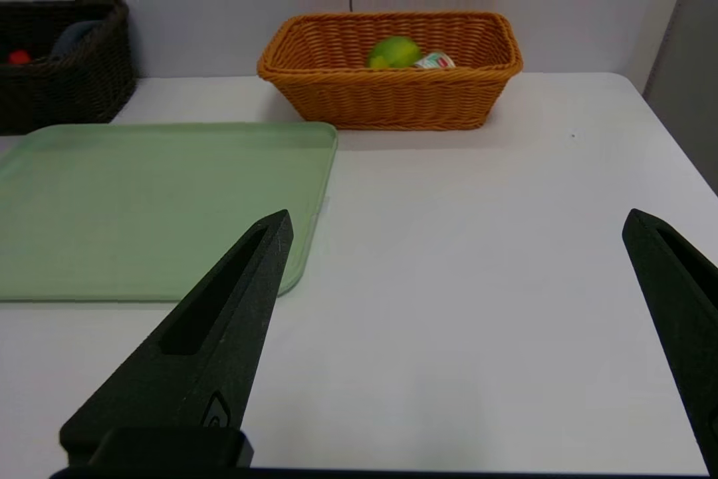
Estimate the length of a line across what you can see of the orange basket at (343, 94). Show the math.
True span ≈ 27.4 cm
Edges: (258, 70), (519, 70)
Span in the image = 519 − 258 = 261 px
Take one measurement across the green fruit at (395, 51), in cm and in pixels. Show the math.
True span ≈ 6.2 cm
Edges: (370, 52), (420, 51)
Span in the image = √((420 − 370)² + (52 − 51)²) = 50 px
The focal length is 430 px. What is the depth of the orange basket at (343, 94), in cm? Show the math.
Depth = focal length × true span / span in the image = 430 × 27.4 / 261 = 45.1 cm
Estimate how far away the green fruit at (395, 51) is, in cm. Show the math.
Depth = focal length × true span / span in the image = 430 × 6.2 / 50 = 53.3 cm
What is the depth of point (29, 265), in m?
0.37
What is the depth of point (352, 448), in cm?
26.6
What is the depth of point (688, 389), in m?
0.09
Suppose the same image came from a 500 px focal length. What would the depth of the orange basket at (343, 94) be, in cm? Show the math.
Depth = focal length × true span / span in the image = 500 × 27.4 / 261 = 52.5 cm
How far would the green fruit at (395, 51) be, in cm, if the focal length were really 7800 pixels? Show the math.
Depth = focal length × true span / span in the image = 7800 × 6.2 / 50 = 967.2 cm
